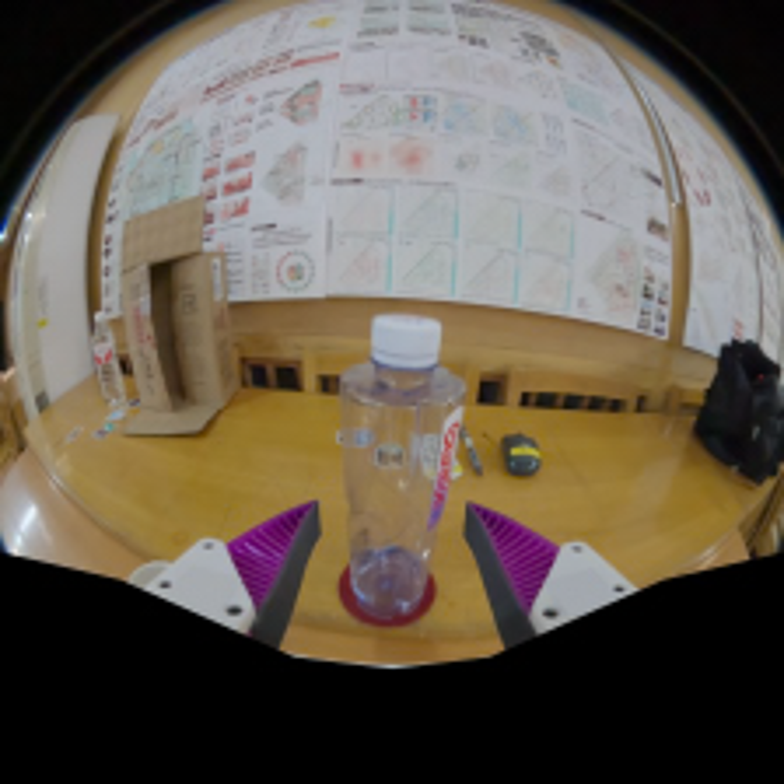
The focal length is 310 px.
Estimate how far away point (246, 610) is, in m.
0.061
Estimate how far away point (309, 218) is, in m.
0.517
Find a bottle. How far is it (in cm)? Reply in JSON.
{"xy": [400, 411], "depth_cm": 13.0}
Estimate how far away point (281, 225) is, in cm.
52.4
